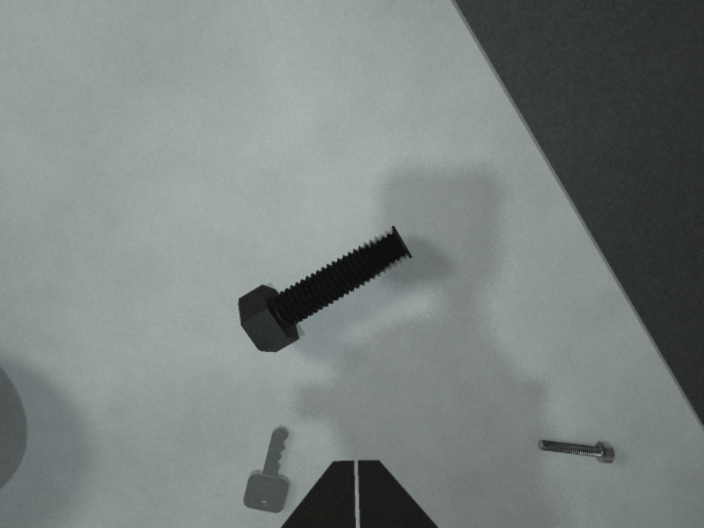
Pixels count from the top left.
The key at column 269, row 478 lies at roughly 9.1 inches from the camera.
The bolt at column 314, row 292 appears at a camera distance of 7.5 inches.
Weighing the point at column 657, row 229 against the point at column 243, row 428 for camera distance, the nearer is the point at column 243, row 428.
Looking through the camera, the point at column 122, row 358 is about 8.5 inches away.
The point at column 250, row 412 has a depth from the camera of 8.8 inches.
